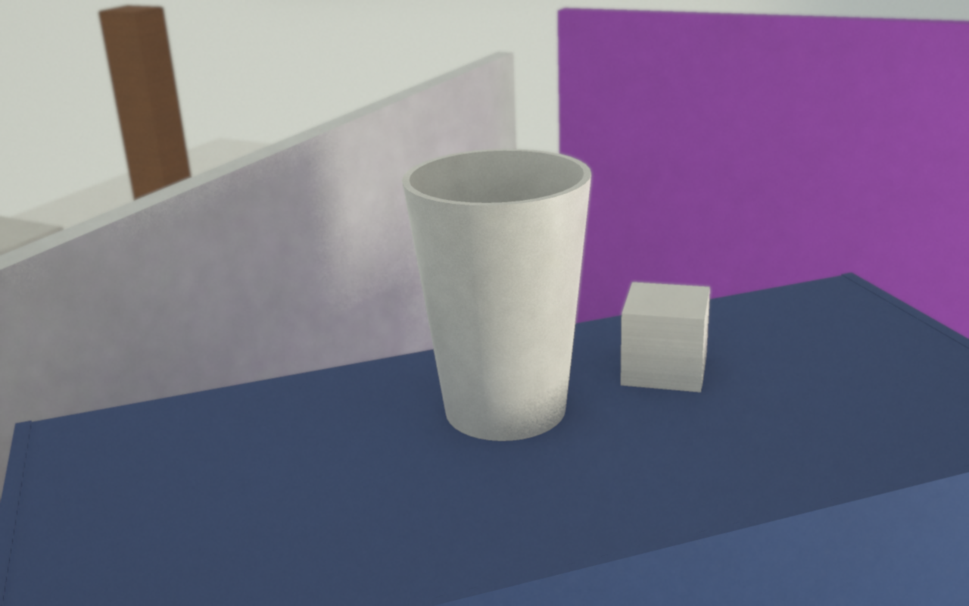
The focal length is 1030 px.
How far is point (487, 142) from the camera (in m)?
1.118
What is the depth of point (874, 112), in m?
0.968
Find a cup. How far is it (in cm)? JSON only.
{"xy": [500, 282], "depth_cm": 41.1}
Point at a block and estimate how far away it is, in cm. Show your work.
Position in the image: (665, 336)
Edges: (660, 388), (667, 284)
Size in pixels = √((667 - 660)² + (388 - 284)²) = 104 px
Physical size ≈ 5.1 cm
Distance = focal length × physical size / size in pixels = 1030 × 5.1 / 104 = 50.5 cm
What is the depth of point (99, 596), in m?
0.367
